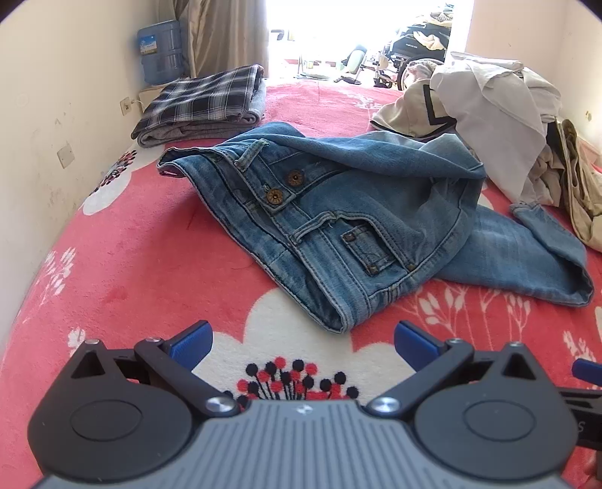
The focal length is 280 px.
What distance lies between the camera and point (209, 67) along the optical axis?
4.383 ft

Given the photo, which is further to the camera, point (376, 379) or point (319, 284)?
point (319, 284)

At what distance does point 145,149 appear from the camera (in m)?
0.450

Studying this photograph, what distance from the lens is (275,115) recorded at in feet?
1.760

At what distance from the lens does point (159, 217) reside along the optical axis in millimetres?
330

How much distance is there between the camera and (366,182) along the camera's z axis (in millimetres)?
312

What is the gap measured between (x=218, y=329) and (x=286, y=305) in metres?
0.067

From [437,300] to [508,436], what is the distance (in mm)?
239

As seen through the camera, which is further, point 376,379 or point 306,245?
point 306,245

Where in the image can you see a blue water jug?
[160,53]

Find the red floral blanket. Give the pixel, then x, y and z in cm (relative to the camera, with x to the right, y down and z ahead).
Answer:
(132, 263), at (-19.7, 0.9, 28.1)

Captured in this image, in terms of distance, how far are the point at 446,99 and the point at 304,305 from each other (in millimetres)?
471

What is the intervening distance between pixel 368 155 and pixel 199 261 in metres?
0.220

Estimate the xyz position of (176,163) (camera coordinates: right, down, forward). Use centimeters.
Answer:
(-14.0, -10.2, 27.5)

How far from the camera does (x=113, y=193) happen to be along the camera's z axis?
0.371 metres

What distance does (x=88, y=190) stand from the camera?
1.013 metres

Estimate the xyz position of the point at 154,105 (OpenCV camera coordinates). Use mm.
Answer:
(-309, -314, 463)

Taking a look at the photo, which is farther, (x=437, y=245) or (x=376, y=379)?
(x=437, y=245)

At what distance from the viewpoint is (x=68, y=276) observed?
267 mm
